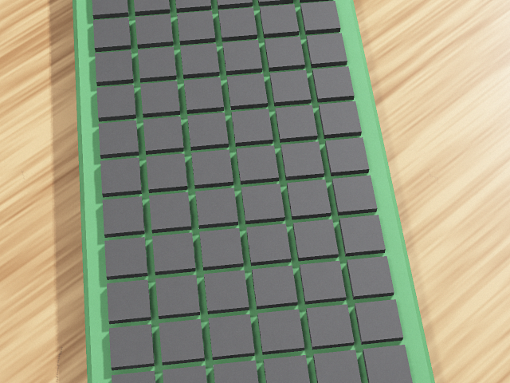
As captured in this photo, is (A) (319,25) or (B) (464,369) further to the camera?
(A) (319,25)

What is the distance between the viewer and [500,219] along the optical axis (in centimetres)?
45.6

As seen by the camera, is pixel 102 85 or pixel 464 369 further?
pixel 102 85

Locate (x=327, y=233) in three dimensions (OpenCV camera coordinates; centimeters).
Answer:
(2.9, 1.7, 43.2)

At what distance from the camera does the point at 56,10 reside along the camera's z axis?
0.51 meters

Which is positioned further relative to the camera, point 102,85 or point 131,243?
point 102,85

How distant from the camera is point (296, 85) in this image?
18.50 inches

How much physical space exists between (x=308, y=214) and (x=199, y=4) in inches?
4.72

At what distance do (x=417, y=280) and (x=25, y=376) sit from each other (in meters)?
0.16

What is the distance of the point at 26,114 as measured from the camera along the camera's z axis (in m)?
0.48

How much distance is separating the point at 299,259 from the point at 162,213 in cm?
5.8

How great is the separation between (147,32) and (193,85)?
0.120 ft

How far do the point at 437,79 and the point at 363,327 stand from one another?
0.456ft

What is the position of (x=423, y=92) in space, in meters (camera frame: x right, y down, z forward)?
(0.077, -0.045, 0.490)

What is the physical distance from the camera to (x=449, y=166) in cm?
47.0

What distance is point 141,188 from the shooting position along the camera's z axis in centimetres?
44.5

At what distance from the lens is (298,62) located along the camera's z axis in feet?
1.56

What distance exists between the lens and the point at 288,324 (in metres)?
0.41

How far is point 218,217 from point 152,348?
0.203 feet

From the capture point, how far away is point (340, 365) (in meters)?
0.40

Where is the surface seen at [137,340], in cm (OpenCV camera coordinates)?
(-4.5, 5.6, 40.7)
